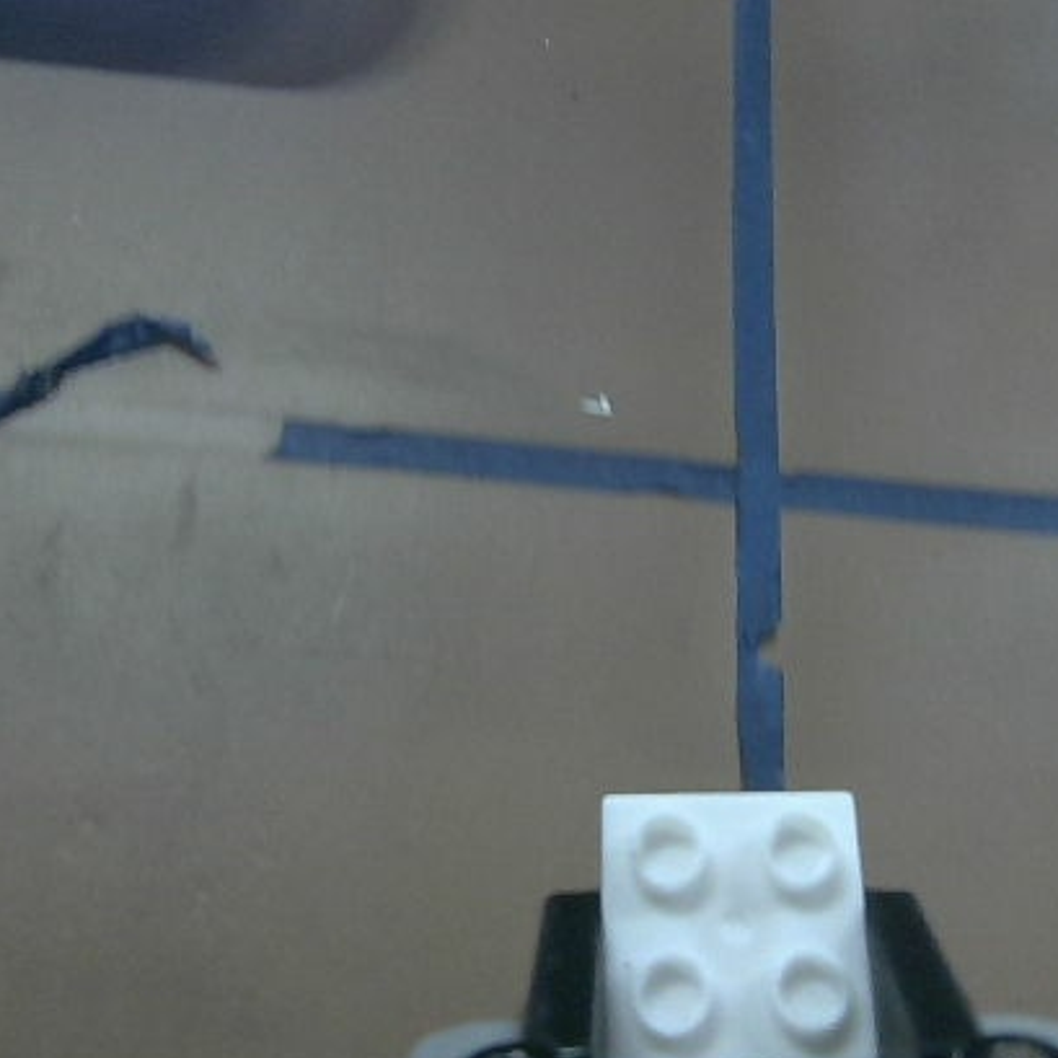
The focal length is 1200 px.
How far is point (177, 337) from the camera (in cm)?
26.1
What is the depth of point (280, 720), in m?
0.230
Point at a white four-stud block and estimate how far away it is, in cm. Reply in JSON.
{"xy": [735, 968], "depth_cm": 14.4}
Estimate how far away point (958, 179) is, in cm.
30.8
